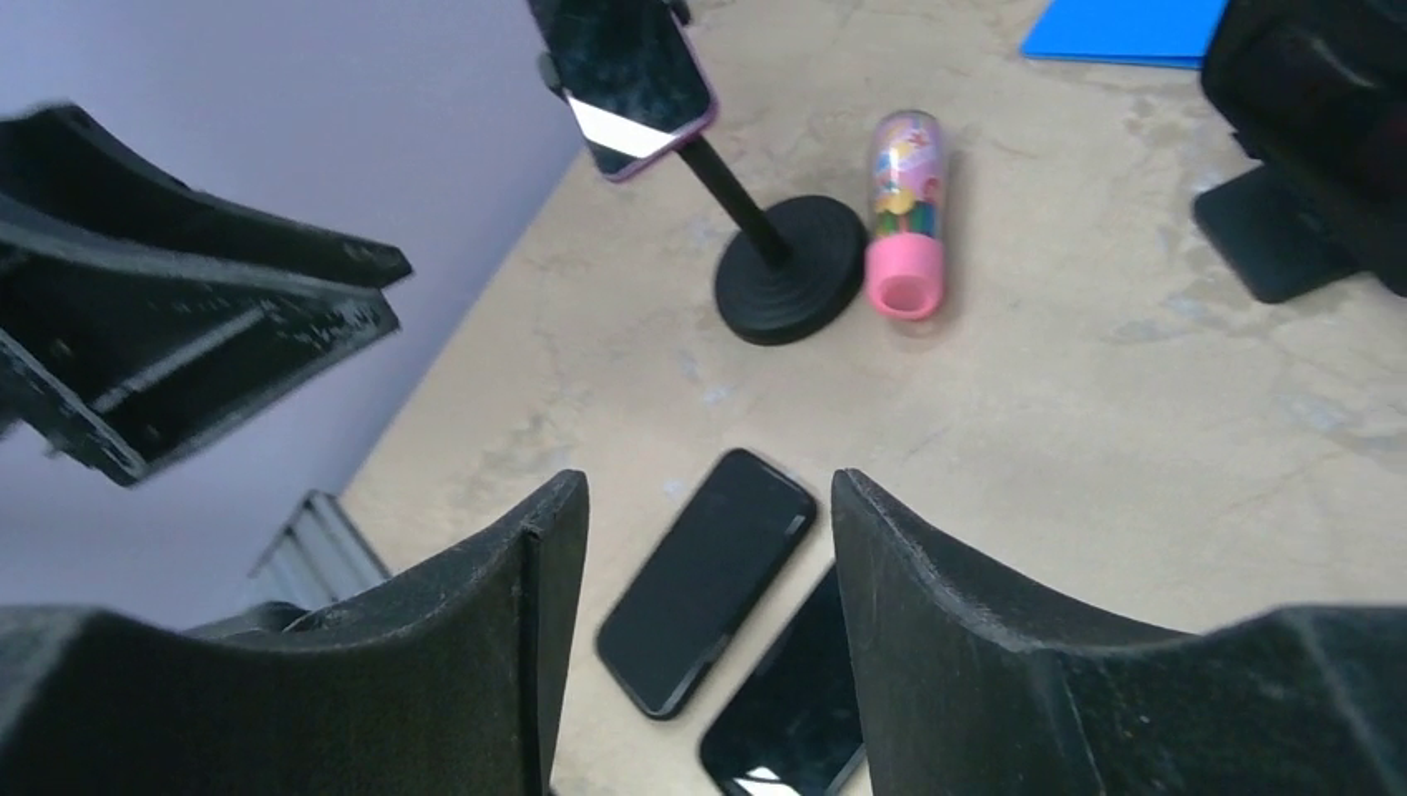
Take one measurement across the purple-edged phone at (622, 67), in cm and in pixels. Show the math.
True size ≈ 7.2 cm
Opposite edges: (563, 97), (685, 37)
Apparent size = √((685 - 563)² + (97 - 37)²) = 136 px
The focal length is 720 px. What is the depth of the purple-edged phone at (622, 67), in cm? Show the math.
Depth = focal length × true size / apparent size = 720 × 7.2 / 136 = 38.1 cm
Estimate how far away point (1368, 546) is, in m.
0.272
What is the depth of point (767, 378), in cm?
46.0
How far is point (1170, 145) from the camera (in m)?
0.384
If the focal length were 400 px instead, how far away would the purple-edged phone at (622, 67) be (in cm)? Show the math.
Depth = focal length × true size / apparent size = 400 × 7.2 / 136 = 21.2 cm
